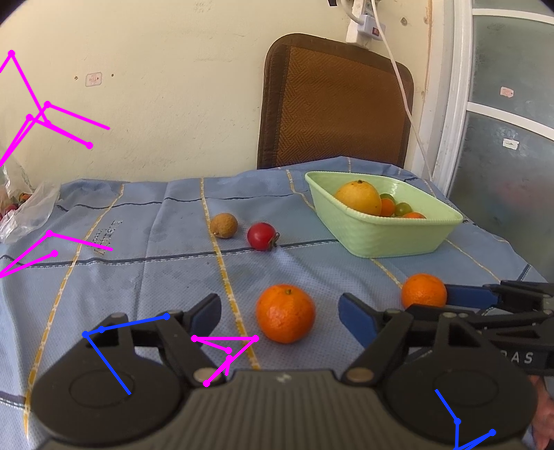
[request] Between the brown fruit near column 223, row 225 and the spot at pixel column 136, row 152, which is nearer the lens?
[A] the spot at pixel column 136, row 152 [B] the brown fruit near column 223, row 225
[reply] [B] the brown fruit near column 223, row 225
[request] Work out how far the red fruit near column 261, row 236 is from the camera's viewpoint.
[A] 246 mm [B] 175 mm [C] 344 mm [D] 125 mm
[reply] [A] 246 mm
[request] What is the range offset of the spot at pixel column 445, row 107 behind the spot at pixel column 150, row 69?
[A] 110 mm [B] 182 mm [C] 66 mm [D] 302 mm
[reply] [B] 182 mm
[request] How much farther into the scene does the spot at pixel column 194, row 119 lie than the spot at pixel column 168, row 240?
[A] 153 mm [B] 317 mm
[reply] [A] 153 mm
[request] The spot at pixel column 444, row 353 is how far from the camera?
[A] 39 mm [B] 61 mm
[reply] [B] 61 mm
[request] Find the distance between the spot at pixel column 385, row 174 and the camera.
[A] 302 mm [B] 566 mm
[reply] [B] 566 mm
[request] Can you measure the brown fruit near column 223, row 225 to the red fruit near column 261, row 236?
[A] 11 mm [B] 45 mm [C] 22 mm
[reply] [B] 45 mm
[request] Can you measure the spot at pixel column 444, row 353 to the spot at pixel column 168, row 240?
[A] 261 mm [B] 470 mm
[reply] [A] 261 mm
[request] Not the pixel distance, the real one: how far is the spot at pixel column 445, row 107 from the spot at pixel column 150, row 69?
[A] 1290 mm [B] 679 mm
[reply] [B] 679 mm
